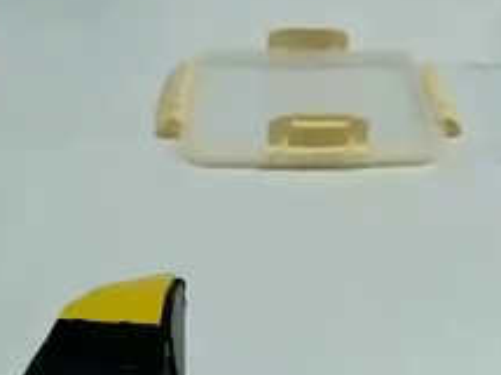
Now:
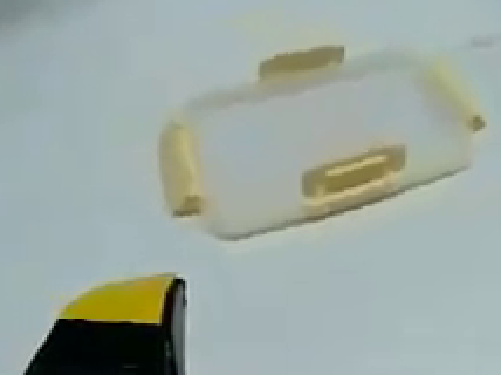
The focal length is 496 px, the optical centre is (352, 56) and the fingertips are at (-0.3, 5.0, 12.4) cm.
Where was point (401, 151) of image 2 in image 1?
[364, 124]
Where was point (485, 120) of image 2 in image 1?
[462, 128]
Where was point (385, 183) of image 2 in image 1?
[347, 152]
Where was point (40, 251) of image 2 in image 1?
[37, 144]
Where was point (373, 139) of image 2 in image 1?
[351, 118]
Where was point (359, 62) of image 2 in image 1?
[361, 55]
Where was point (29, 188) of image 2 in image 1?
[45, 93]
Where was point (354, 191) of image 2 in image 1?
[316, 150]
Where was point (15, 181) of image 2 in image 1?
[35, 86]
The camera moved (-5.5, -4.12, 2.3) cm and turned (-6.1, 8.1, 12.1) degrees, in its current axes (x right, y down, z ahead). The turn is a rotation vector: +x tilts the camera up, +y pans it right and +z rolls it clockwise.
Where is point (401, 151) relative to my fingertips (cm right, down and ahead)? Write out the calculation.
Match in image 1: (364, 124)
Lens distortion: small
Corrected for the turn = (364, 124) rotated by (6.1, -8.1, -12.1) degrees = (303, 75)
Parallax in x = 303 - 401 = -98 px
Pixels from centre = 303 - 352 = -49 px
Depth = (focal length * move right - pixels from centre * move ahead) / parallax = (496 * (-5.5) - (-49) * 2.3) / (-98) = (-2728 - (-112.7)) / (-98) = -2615.3 / (-98) = 26.7 cm
Right of the camera = (x - centre x) * depth / focal length = (401 - 352) * 26.7 / 496 = 2.6 cm
Down from the camera = (y - centre y) * depth / focal length = (151 - 56) * 26.7 / 496 = 5.1 cm
Offset = (right, down, depth) - fingertips = (2.6, 5.1, 26.7) - (-0.3, 5.0, 12.4) = (2.9, 0.1, 14.3) cm
Between the fingers? no
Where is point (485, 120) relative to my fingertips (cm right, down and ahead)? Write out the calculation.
Match in image 1: (462, 128)
Lens distortion: small
Corrected for the turn = (462, 128) rotated by (6.1, -8.1, -12.1) degrees = (397, 57)
Parallax in x = 397 - 485 = -88 px
Pixels from centre = 397 - 352 = 45 px
Depth = (focal length * move right - pixels from centre * move ahead) / parallax = (496 * (-5.5) - 45 * 2.3) / (-88) = (-2728 - 103.5) / (-88) = -2831.5 / (-88) = 32.2 cm
Right of the camera ~ 8.9 cm
Down from the camera ~ 4.3 cm
Offset = (right, down, depth) - fingertips = (8.9, 4.3, 32.2) - (-0.3, 5.0, 12.4) = (9.2, -0.7, 19.8) cm
Between the fingers? no
